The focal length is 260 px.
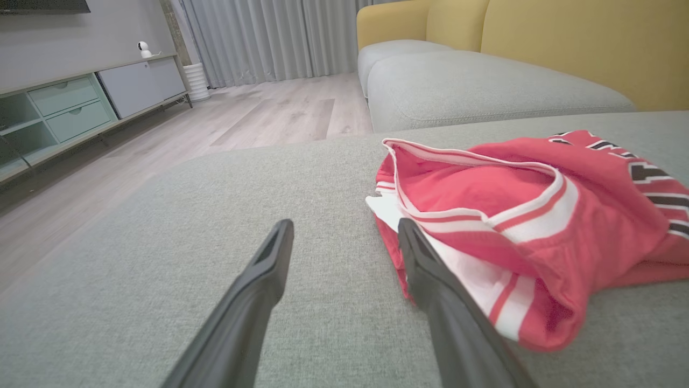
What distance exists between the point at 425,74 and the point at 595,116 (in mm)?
546

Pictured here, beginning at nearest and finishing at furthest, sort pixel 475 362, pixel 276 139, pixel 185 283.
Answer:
pixel 475 362 → pixel 185 283 → pixel 276 139

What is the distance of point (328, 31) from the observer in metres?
3.080

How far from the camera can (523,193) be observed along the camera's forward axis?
0.160m

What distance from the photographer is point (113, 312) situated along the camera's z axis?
184mm

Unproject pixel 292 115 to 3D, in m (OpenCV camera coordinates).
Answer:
(-0.383, -0.673, 1.937)

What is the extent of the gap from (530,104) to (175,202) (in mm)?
686

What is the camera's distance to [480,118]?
56.0 cm

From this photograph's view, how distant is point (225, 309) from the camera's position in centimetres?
6.5

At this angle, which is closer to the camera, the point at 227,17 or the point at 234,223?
the point at 234,223

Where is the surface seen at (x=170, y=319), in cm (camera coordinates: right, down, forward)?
(-11.7, 7.6, 17.4)

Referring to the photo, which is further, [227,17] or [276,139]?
[227,17]

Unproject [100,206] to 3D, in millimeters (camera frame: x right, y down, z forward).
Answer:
(-1046, -2, 1092)

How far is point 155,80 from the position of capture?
82.72 inches

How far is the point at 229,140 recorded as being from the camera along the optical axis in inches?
63.59

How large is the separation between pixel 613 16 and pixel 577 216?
2.946 ft

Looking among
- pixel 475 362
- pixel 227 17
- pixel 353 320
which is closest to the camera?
pixel 475 362

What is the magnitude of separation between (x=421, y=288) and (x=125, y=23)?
3233mm

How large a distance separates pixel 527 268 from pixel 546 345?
0.134 feet

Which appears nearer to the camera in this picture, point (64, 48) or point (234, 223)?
point (234, 223)

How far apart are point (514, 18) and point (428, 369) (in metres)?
1.427

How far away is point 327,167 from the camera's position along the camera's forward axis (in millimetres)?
316

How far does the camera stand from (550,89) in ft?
1.923
